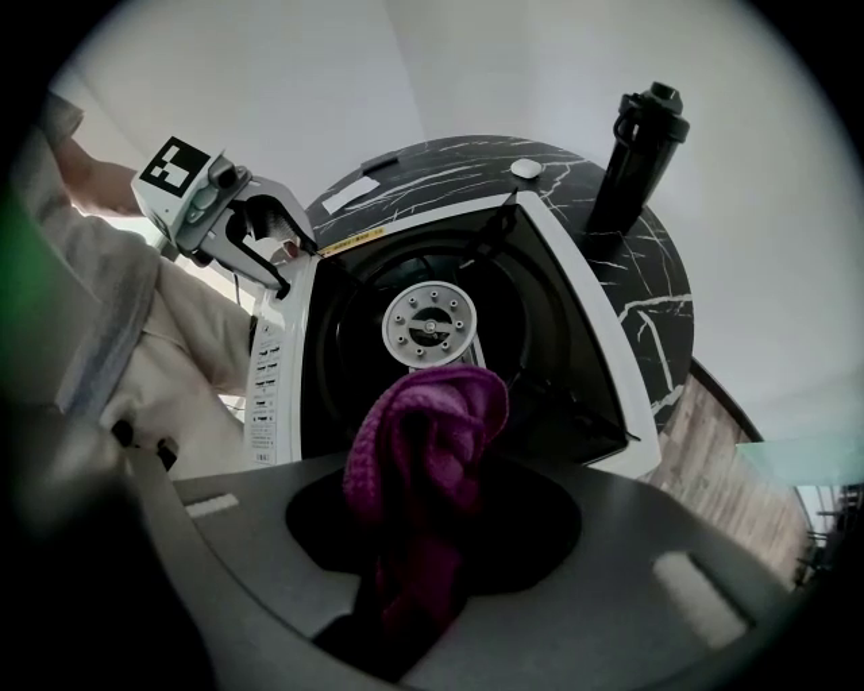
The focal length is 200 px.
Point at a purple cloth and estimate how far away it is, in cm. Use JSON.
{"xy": [409, 486], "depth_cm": 7.2}
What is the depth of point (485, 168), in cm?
32.5
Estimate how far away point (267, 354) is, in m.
0.16
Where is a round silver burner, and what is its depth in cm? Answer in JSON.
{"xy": [429, 323], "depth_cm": 14.2}
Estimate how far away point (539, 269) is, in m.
0.13
